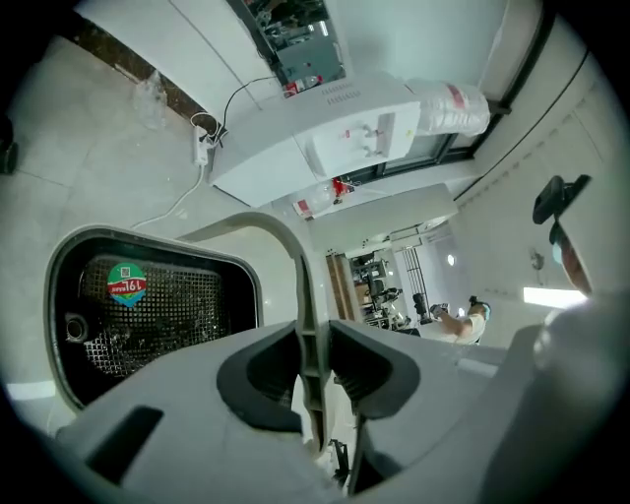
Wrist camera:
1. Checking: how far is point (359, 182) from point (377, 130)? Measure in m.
1.402 metres.
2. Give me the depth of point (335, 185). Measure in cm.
96.7 centimetres.
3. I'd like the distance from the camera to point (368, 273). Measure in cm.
314.7 centimetres.
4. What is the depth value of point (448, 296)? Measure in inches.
214.5 inches.
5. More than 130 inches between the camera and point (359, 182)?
No.
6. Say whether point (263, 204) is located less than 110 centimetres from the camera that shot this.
Yes.
